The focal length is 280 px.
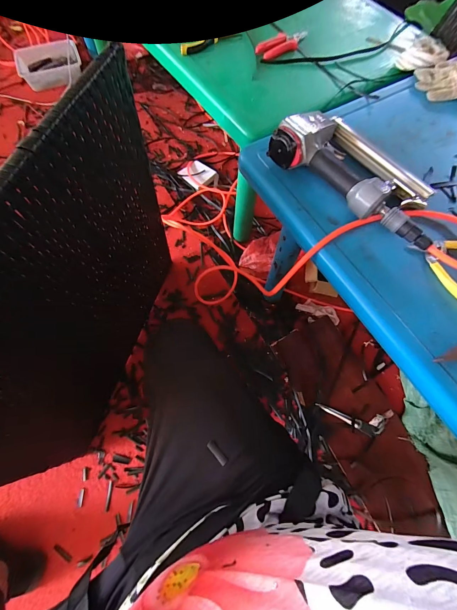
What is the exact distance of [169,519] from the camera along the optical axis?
338 mm

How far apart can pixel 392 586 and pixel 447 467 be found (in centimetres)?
75.7

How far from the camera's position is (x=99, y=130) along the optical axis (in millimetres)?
398

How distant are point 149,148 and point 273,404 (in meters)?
1.131

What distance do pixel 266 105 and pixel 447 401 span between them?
0.583 meters

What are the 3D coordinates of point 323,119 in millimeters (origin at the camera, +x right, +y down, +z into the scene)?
(152, -297, 448)

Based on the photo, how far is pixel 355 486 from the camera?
0.734m

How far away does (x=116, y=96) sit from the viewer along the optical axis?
411 mm

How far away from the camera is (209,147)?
1211 mm

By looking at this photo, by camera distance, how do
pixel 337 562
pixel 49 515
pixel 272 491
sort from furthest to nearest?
pixel 49 515, pixel 272 491, pixel 337 562

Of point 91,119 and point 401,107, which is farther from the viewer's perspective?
point 401,107

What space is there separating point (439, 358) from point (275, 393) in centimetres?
51.0

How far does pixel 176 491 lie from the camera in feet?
1.171

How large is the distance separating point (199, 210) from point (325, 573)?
3.430 ft

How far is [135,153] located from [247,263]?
0.505m

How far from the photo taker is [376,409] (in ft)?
2.622

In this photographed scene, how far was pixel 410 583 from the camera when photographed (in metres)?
0.157

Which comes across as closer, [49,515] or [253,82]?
[253,82]

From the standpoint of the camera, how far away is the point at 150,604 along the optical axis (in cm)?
22.8

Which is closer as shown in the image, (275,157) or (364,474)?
(275,157)

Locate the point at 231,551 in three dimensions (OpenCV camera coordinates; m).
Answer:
(0.003, 0.209, 0.236)

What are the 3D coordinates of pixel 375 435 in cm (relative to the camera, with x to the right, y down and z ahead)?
(40.7, 36.2, 77.3)

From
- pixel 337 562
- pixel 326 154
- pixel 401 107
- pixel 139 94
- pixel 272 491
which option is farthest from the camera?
pixel 139 94
